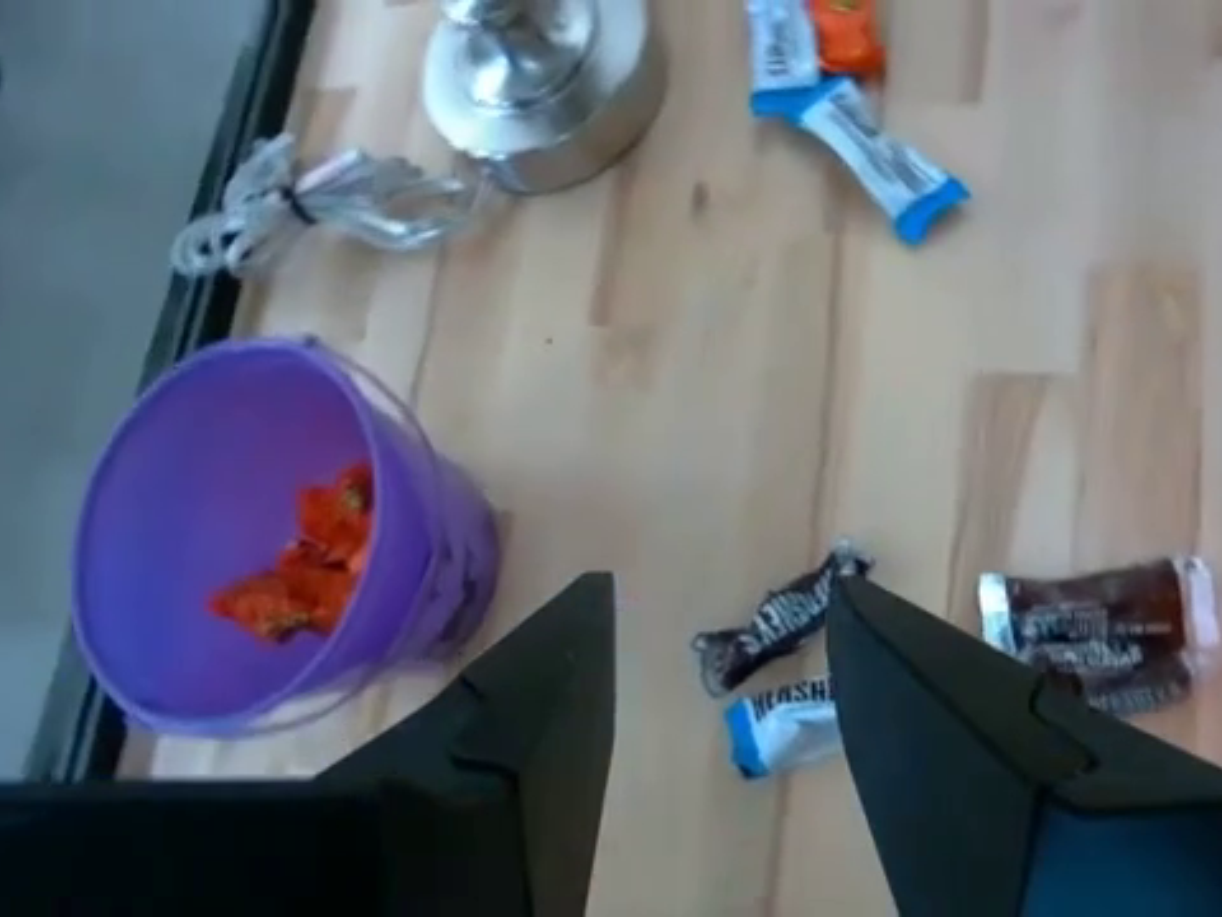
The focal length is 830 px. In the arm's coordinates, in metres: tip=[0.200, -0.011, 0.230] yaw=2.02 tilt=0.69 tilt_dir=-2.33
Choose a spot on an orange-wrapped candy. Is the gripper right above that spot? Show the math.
Orange-wrapped candy: pixel (281, 602)
Going straight down, the gripper lands at: (845, 675)
Error right in the image ≈ -0.236 m
Error up in the image ≈ 0.033 m
Image right, in the arm's axes = (cos(yaw), sin(yaw)) = (cos(2.02), sin(2.02)) = (-0.434, 0.901)
Image up, in the arm's axes = (-sin(yaw), cos(yaw)) = (-0.901, -0.434)
Move = error right × image right + error up × image up = -0.236 × (-0.434, 0.901) + 0.033 × (-0.901, -0.434) = (0.073, -0.227) m
Target = tip + move = (0.200, -0.011) + (0.073, -0.227) = (0.273, -0.238) m
Length of the move = √(0.073² + (-0.227)²) = 0.238 m
Lined up (within 0.02 m)? 0.238 ≥ 0.02, so no
